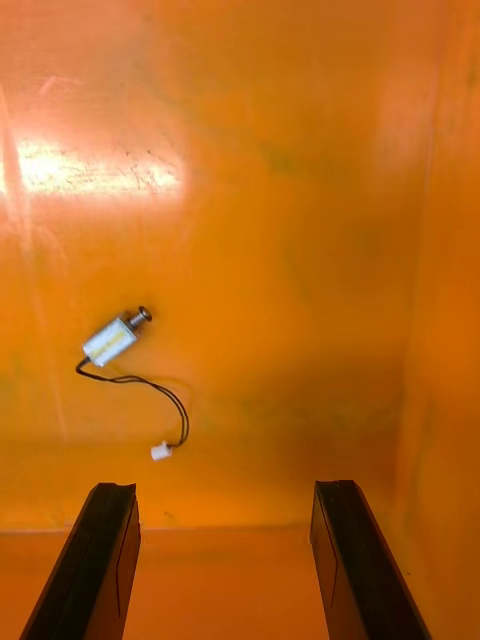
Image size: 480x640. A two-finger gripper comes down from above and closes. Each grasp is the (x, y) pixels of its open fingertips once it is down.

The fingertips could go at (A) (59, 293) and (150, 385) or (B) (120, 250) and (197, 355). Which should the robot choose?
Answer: A

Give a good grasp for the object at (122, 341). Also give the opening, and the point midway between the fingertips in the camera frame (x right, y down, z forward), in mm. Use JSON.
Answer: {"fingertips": [[91, 297], [150, 360]], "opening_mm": 34, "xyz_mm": [-44, 8, 158]}

